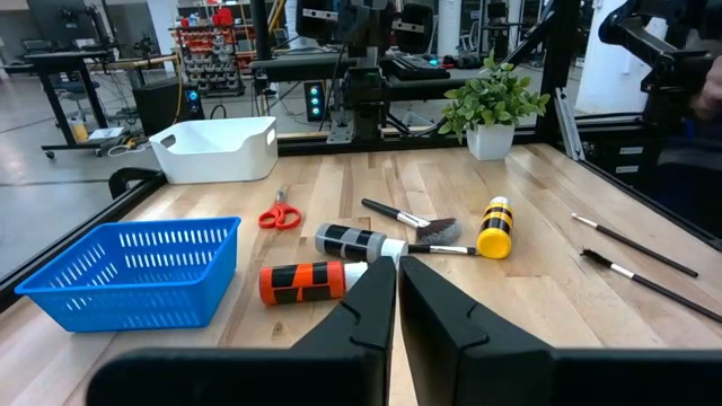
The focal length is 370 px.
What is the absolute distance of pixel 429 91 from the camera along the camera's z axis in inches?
45.41

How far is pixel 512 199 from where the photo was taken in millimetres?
513

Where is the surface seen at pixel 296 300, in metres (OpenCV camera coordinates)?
(-0.062, 0.086, 0.334)

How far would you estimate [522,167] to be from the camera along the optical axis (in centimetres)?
61.7

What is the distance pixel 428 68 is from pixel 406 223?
85.3 centimetres

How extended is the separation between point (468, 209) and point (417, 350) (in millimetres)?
431

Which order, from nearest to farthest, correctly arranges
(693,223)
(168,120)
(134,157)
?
(693,223)
(134,157)
(168,120)

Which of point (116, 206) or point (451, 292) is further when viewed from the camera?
point (116, 206)

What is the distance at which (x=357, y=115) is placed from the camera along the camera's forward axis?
2.357 feet

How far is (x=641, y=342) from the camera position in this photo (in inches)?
11.02

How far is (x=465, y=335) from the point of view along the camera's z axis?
2.44 inches

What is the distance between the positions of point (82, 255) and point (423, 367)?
0.392 meters

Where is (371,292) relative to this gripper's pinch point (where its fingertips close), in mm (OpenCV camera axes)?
(-8, 0, -30)

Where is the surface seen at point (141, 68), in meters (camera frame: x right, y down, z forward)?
(-2.587, -1.609, 4.205)

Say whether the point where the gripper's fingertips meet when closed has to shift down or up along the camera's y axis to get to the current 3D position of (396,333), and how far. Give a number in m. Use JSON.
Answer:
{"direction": "down", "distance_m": 0.086}

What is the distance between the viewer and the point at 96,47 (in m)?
3.732

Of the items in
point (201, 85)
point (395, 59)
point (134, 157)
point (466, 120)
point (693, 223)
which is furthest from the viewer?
point (201, 85)

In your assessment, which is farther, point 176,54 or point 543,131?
point 176,54

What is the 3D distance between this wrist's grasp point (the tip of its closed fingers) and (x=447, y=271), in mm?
279

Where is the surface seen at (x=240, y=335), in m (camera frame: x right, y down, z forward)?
(-0.105, 0.110, 0.311)

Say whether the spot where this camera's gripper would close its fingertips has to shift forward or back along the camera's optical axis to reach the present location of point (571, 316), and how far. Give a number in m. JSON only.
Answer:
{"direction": "forward", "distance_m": 0.198}

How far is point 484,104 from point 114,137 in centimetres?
459.1

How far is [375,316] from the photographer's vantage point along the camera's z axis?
6.8 cm

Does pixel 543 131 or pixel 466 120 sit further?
pixel 543 131

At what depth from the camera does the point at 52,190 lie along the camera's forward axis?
301.2cm

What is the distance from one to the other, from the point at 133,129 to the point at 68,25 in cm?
121.9

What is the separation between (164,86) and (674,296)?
190.26 inches
